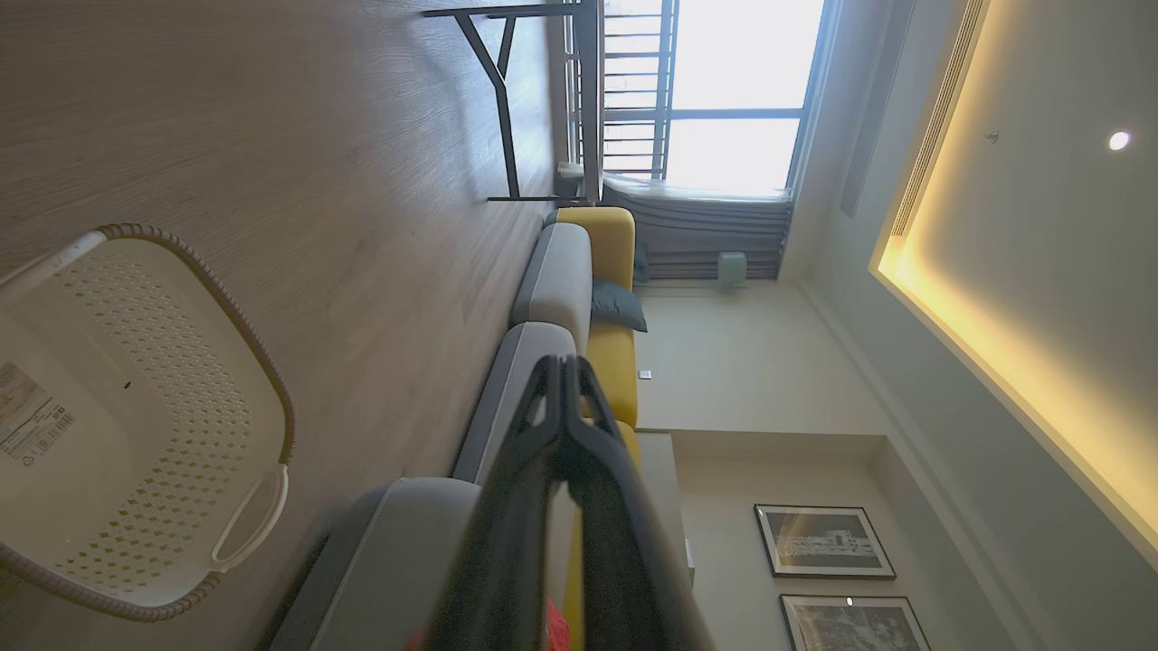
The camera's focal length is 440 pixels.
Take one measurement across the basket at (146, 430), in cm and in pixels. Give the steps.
Actual size ~ 30.4 cm
Opposite edges: (146, 227), (146, 620)
Size in pixels = 620 - 227 = 393 px
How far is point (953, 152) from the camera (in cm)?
233.3
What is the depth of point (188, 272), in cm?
38.2
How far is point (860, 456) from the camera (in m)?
2.83
